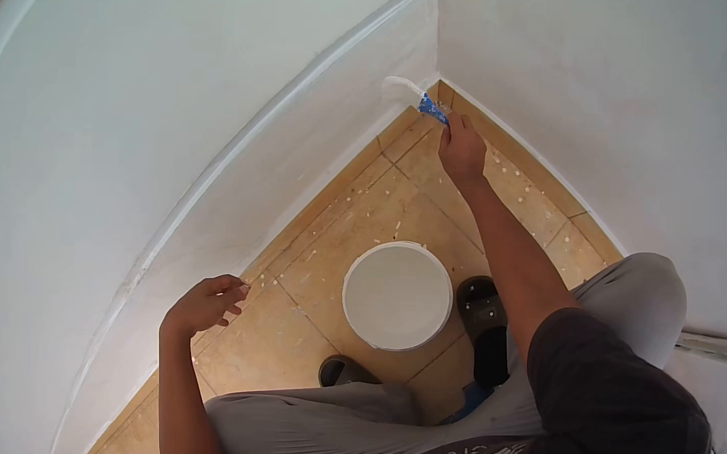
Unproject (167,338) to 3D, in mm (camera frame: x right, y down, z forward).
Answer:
(-245, 144, 320)

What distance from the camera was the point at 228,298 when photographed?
1.298 feet

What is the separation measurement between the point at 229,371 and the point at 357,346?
38.0 cm

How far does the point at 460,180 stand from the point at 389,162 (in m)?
0.27

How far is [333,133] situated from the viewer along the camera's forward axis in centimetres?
54.5

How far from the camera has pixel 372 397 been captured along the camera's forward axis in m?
0.55

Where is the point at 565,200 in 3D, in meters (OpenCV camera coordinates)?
(0.488, -0.060, 0.635)

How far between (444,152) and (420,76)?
211mm

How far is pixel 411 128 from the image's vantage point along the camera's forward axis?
745mm

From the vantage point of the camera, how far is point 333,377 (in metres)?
0.66

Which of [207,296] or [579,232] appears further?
[579,232]

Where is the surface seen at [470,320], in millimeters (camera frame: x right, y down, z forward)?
(228, 201, 620)

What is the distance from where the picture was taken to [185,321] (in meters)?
0.34

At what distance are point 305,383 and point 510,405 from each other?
523 mm

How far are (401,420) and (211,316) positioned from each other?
43.0 cm

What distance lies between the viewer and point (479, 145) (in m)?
0.50

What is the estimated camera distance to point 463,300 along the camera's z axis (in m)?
0.65

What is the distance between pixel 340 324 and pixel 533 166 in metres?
0.60

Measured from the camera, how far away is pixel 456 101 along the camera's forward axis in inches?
26.50
